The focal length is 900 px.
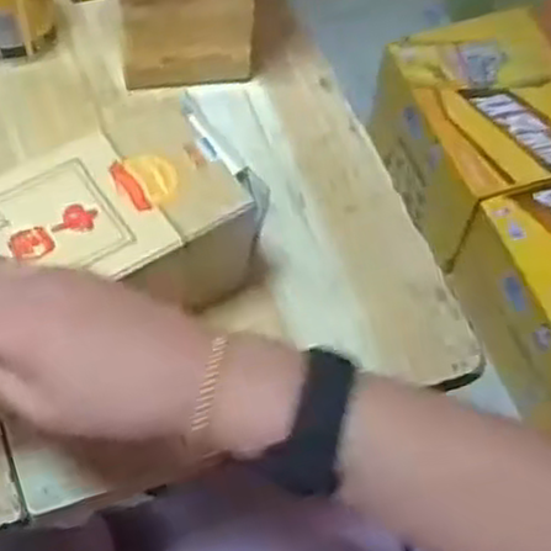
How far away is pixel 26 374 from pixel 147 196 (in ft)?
0.47

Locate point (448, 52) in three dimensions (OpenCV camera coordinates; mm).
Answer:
(219, -281, 1208)

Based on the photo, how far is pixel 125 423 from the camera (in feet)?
1.29

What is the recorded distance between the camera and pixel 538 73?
4.070ft

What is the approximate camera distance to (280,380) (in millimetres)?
402

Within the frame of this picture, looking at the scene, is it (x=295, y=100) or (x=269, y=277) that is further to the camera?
(x=295, y=100)

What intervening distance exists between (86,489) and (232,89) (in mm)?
316

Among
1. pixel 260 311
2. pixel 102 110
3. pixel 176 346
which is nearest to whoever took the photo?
pixel 176 346

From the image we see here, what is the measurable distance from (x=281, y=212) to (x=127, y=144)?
0.14m

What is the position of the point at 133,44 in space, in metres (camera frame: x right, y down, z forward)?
(-0.098, -0.156, 0.637)

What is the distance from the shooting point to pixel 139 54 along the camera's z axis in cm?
64.4

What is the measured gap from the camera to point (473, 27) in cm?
126.8

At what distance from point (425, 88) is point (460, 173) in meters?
0.13

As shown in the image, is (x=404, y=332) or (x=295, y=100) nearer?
(x=404, y=332)

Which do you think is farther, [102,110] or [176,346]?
[102,110]

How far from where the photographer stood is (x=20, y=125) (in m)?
0.63

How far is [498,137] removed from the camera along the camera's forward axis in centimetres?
116.5

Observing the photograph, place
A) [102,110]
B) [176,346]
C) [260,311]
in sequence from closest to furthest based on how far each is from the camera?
[176,346] → [260,311] → [102,110]

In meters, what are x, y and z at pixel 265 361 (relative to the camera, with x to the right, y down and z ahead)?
(-0.005, 0.039, 0.406)

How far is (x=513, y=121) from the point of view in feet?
3.86

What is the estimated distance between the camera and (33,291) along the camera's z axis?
398mm

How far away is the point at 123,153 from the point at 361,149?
8.00 inches

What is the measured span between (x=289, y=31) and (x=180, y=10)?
10.7cm
